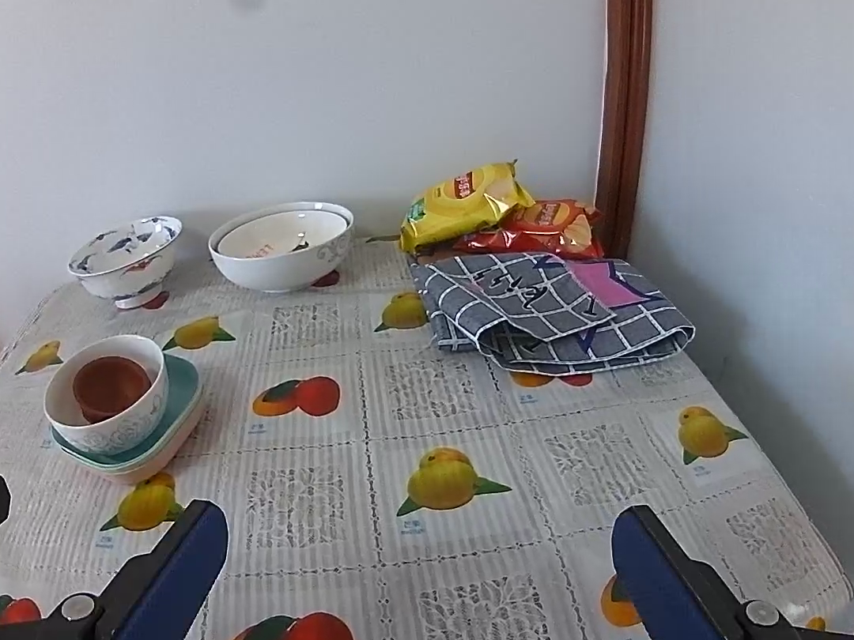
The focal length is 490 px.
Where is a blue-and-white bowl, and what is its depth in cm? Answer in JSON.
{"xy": [119, 280], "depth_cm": 53.2}
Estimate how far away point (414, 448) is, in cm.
40.1
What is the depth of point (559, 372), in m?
0.459
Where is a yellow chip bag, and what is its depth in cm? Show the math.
Position in the image: (470, 202)
Edge pixels: (400, 230), (518, 183)
Apparent size = sqrt((518 - 400)**2 + (230 - 183)**2) = 127 px
Real size ~ 16.7 cm
Depth = focal length * real size / apparent size = 490 * 16.7 / 127 = 64.4 cm
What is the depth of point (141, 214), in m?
0.653
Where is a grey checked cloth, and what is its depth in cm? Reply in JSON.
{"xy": [540, 313], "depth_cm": 50.3}
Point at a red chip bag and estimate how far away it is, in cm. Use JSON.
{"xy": [558, 227], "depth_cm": 59.9}
